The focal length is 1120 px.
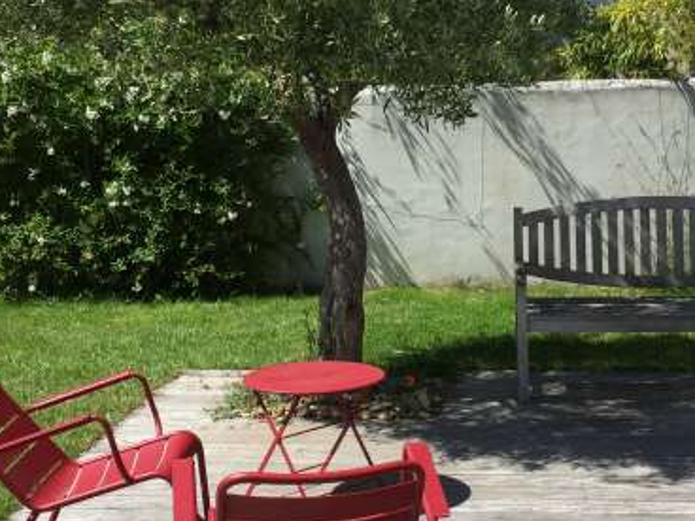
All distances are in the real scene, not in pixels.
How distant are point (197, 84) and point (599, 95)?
5253 millimetres

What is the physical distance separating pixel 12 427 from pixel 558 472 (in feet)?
8.51

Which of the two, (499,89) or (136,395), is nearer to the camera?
(136,395)

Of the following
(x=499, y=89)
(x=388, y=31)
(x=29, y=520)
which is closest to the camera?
(x=29, y=520)

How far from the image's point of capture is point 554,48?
619 centimetres

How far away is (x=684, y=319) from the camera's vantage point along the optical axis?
6851 millimetres

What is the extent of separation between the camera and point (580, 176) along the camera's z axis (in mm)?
10405

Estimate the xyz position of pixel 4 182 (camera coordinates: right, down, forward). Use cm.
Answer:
(-331, -77, 1100)

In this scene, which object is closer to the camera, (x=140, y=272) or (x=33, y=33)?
(x=33, y=33)

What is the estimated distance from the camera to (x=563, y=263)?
7908 mm

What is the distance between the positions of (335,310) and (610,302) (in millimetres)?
1858

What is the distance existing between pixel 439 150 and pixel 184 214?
8.12ft

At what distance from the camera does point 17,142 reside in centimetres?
1087

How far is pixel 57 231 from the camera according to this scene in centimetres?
1076

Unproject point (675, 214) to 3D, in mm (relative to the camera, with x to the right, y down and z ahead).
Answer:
(2346, -330, 7961)

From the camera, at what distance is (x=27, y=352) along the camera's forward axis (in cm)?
868

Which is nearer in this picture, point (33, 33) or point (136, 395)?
point (33, 33)

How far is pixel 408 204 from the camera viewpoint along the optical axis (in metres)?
10.8

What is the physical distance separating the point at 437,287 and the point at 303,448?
15.6 ft

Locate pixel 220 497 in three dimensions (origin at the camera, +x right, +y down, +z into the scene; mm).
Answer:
(-354, 657, 3253)

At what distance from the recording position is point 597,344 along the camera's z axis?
8.58m

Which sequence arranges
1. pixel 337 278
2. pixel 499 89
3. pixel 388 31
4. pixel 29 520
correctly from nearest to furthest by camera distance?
pixel 29 520, pixel 388 31, pixel 337 278, pixel 499 89

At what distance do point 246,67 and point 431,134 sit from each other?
16.3 ft
